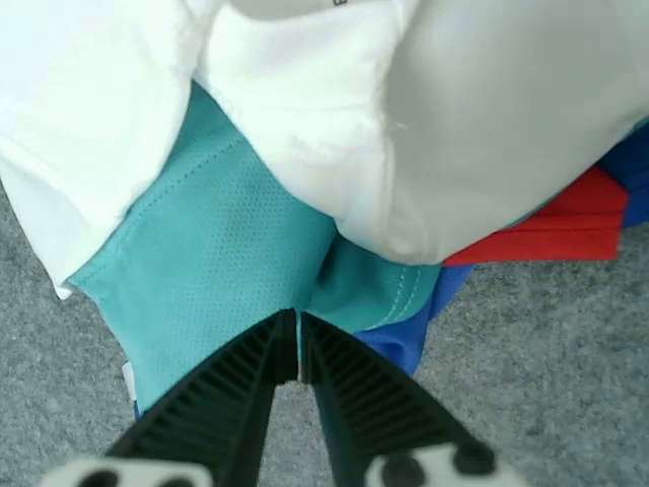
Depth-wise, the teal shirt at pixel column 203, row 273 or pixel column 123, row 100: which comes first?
Pixel column 123, row 100.
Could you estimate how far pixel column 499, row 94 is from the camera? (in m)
0.120 metres.
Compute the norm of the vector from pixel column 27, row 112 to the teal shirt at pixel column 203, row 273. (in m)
0.059 metres.
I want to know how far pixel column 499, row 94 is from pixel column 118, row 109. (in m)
0.095 metres.
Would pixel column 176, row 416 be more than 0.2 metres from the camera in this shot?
No.
